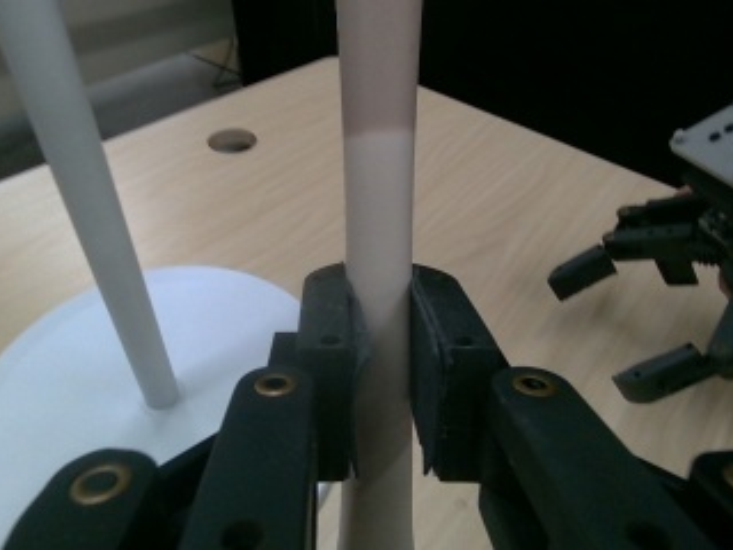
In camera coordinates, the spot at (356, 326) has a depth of 94 millimetres.
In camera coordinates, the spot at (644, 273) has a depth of 400 millimetres.
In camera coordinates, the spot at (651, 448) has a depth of 294 millimetres.
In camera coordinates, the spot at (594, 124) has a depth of 955 millimetres.
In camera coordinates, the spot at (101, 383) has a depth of 273 millimetres.
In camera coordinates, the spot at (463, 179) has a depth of 472 millimetres.
